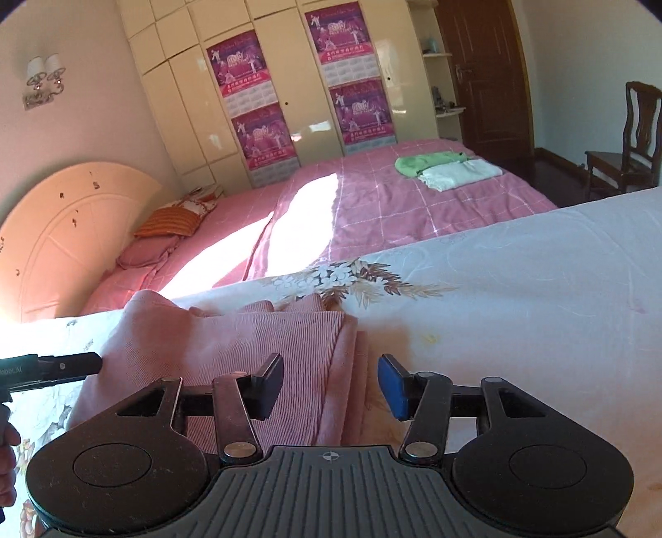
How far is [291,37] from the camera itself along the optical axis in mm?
1590

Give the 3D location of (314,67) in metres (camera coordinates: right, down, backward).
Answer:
(-0.124, -1.511, -1.736)

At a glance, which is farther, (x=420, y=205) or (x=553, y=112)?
(x=553, y=112)

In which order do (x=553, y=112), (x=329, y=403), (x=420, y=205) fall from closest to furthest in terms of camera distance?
(x=329, y=403) < (x=420, y=205) < (x=553, y=112)

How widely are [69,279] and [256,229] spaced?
0.962 meters

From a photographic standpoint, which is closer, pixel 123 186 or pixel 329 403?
pixel 329 403

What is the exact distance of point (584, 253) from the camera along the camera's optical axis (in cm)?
20.6

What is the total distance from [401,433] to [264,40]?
2.343 metres

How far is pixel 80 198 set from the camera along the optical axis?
3.780ft

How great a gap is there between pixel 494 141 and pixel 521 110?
1.511 ft

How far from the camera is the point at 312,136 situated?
2.048 m

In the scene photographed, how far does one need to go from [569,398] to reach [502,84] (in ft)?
9.863

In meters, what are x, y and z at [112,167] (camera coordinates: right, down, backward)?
(-1.313, -0.713, -1.403)

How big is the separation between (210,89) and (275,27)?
65.4 cm

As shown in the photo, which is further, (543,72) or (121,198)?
(543,72)

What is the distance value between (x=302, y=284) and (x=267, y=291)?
3.7cm

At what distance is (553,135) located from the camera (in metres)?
2.058

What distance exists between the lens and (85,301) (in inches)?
45.38

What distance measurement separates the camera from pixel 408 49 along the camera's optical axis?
64.18 inches

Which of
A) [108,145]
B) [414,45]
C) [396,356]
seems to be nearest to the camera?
[396,356]

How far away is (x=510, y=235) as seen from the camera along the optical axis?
258 millimetres

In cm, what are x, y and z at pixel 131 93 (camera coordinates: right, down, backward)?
(-147.4, -141.6, -157.0)

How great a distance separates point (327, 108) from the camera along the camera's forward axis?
1.924 metres
